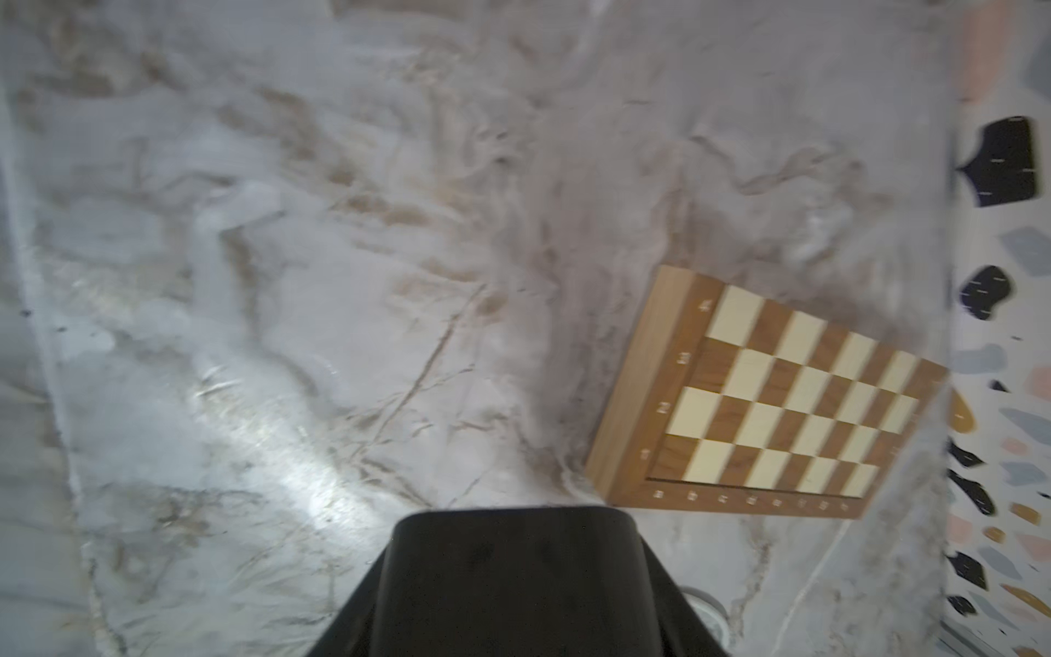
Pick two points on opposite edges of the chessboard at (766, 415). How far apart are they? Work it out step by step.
Physical size ≈ 12.3 cm
Edge pixels: (730, 511), (805, 313)
Size in pixels = sqrt((805 - 730)^2 + (511 - 313)^2) = 212 px
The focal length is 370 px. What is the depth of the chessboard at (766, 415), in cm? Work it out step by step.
Distance = focal length * physical size / size in pixels = 370 * 12.3 / 212 = 21.5 cm
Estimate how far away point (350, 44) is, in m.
0.133
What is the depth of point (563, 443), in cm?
21.9
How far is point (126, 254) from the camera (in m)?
0.133
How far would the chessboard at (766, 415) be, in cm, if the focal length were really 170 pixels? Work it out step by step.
Distance = focal length * physical size / size in pixels = 170 * 12.3 / 212 = 9.9 cm
